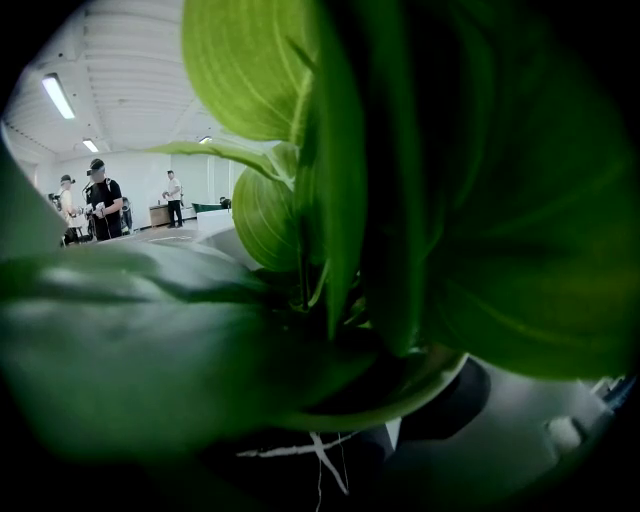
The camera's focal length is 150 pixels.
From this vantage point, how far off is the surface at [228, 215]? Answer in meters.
3.457 m.
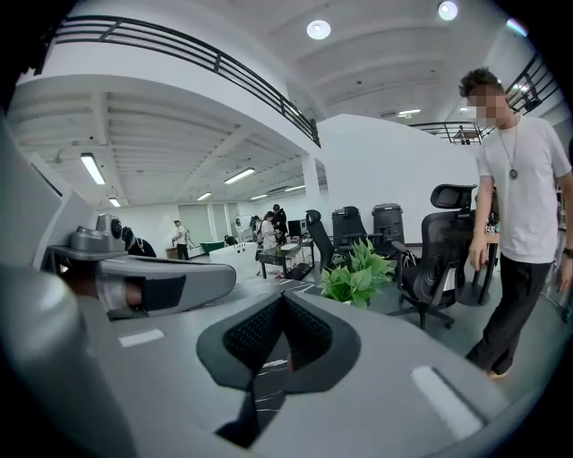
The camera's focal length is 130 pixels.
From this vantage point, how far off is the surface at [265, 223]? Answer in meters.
3.389 m.
